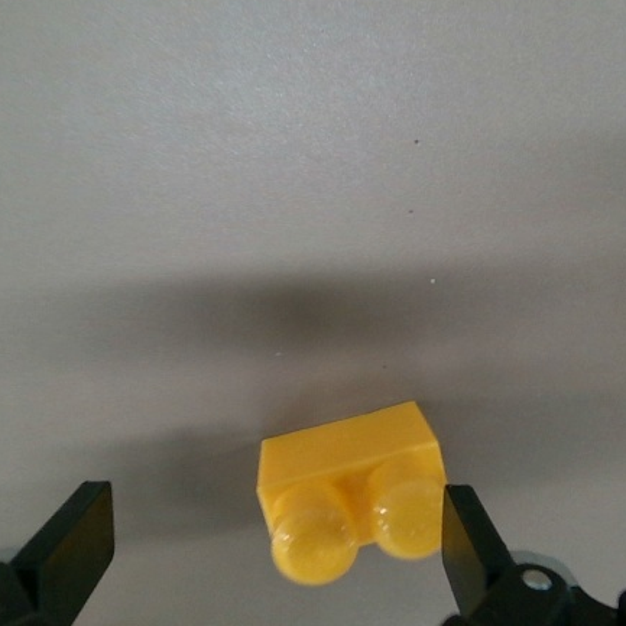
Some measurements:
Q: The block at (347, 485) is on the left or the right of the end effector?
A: right
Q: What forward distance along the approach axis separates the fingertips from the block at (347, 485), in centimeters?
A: approx. 2.1 cm
